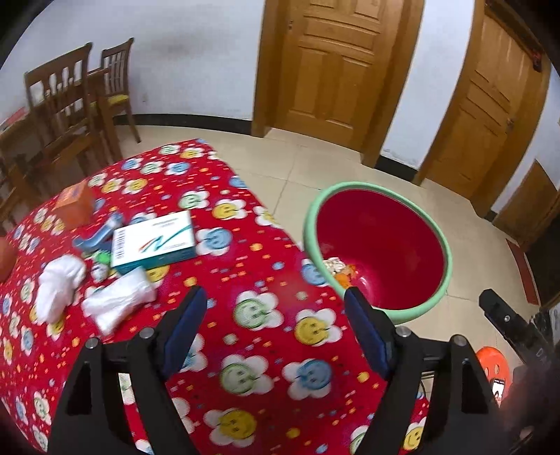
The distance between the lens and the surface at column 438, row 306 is 78.2 centimeters.
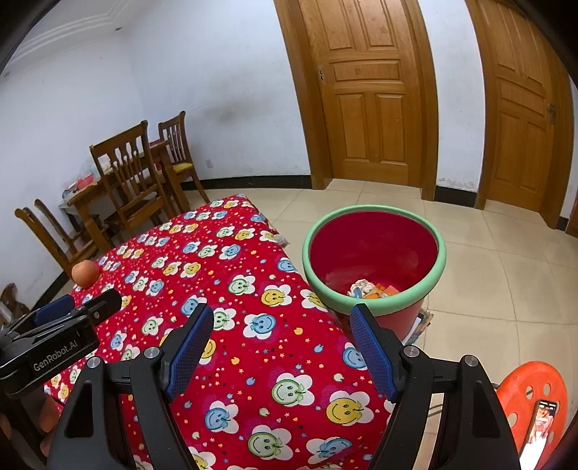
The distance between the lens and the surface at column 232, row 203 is 52.2 centimeters.
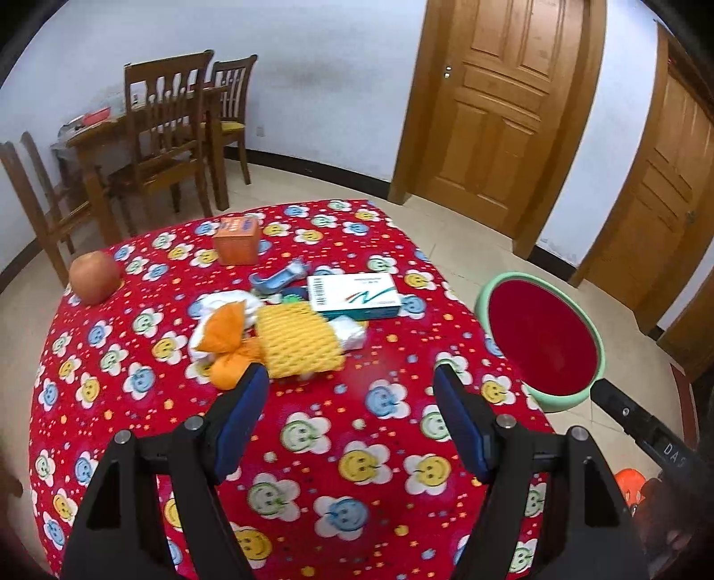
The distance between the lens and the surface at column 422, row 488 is 16.5 centimeters.
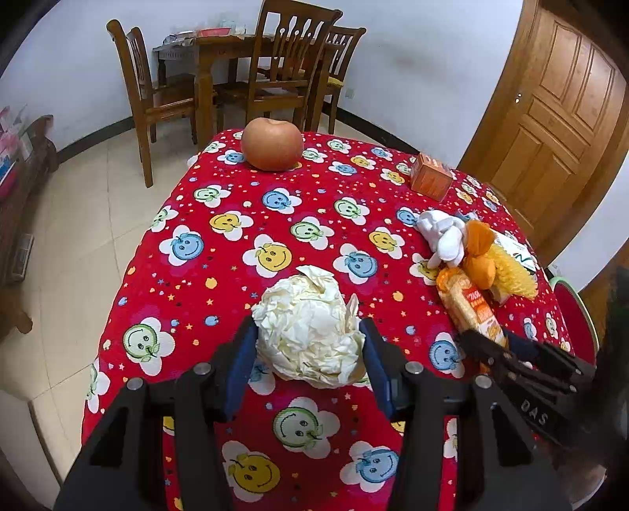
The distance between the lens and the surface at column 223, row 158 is 27.7 centimeters.
